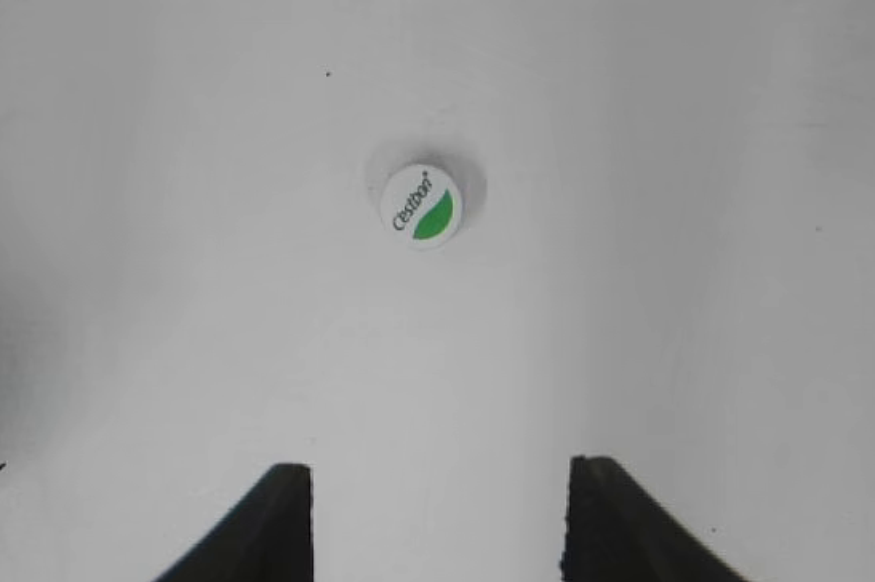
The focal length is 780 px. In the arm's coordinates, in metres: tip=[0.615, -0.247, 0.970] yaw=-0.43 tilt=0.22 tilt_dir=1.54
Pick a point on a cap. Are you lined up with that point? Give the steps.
Cap: pixel (423, 207)
Going straight down, the gripper lands at: (472, 314)
Offset right in the picture ≈ -0.017 m
Offset up in the picture ≈ 0.040 m
Picture right, in the arm's axes = (cos(yaw), sin(yaw)) = (cos(-0.43), sin(-0.43)) = (0.909, -0.417)
Picture up, in the arm's axes = (-sin(yaw), cos(yaw)) = (0.417, 0.909)
Move = offset right · picture right + offset up · picture up = -0.017 · (0.909, -0.417) + 0.040 · (0.417, 0.909) = (0.001, 0.043) m
New position = tip + move = (0.615, -0.247) + (0.001, 0.043) = (0.616, -0.204) m
Distance to move = √(0.001² + 0.043²) = 0.043 m
Lined up (within 0.02 m)? 0.043 ≥ 0.02, so no
